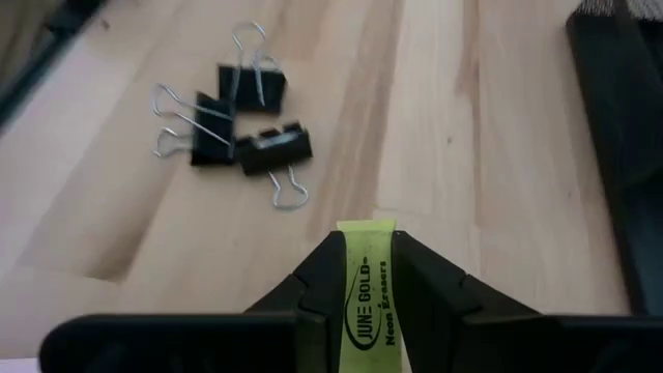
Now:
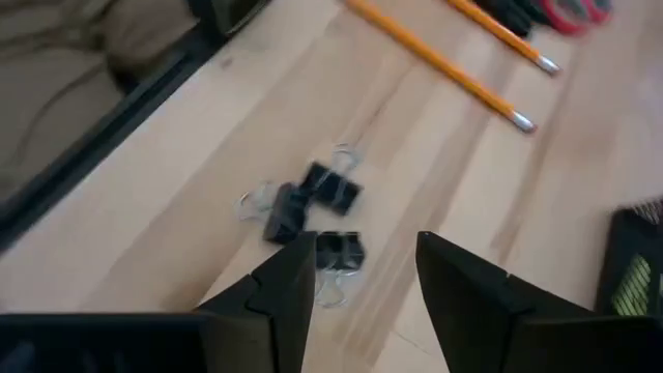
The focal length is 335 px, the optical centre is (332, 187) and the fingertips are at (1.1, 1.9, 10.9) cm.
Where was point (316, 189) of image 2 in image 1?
[234, 94]
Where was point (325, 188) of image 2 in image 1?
[243, 89]
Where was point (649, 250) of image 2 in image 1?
[618, 56]
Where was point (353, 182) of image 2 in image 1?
[268, 69]
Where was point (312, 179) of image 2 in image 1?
[225, 86]
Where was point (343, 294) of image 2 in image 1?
[303, 191]
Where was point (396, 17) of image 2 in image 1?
out of view
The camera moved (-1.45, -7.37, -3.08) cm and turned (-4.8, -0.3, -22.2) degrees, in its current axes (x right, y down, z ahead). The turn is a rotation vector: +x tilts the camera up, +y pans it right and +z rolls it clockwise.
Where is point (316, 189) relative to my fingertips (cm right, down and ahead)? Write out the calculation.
Same point in image 1: (234, 94)
Lens distortion: small
Without the rotation = (234, 94) rotated by (4.8, 0.3, 22.2) degrees = (282, 33)
Disparity in y = 33 - 189 = -156 px
Pixels from centre = 33 - 187 = -154 px
Depth = (focal length × move down - pixels from centre × move ahead) / disparity = (335 × (-7.37) - (-154) × (-3.08)) / (-156) = (-2468.95 - 474.32) / (-156) = -2943.27 / (-156) = 18.9 cm
Right of the camera = (x - centre x) × depth / focal length = (316 - 332) × 18.9 / 335 = -0.9 cm
Down from the camera = (y - centre y) × depth / focal length = (189 - 187) × 18.9 / 335 = 0.1 cm
From the fingertips = (right, down, depth) - fingertips = (-0.9, 0.1, 18.9) - (1.1, 1.9, 10.9) = (-2.0, -1.8, 8.0) cm
Between the fingers? no
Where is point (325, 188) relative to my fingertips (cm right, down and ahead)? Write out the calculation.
Same point in image 1: (243, 89)
Lens distortion: small
Without the rotation = (243, 89) rotated by (4.8, 0.3, 22.2) degrees = (292, 31)
Disparity in y = 31 - 188 = -157 px
Pixels from centre = 31 - 187 = -156 px
Depth = (focal length × move down - pixels from centre × move ahead) / disparity = (335 × (-7.37) - (-156) × (-3.08)) / (-157) = (-2468.95 - 480.48) / (-157) = -2949.43 / (-157) = 18.8 cm
Right of the camera = (x - centre x) × depth / focal length = (325 - 332) × 18.8 / 335 = -0.4 cm
Down from the camera = (y - centre y) × depth / focal length = (188 - 187) × 18.8 / 335 = 0.1 cm
From the fingertips = (right, down, depth) - fingertips = (-0.4, 0.1, 18.8) - (1.1, 1.9, 10.9) = (-1.5, -1.8, 7.9) cm
Between the fingers? no
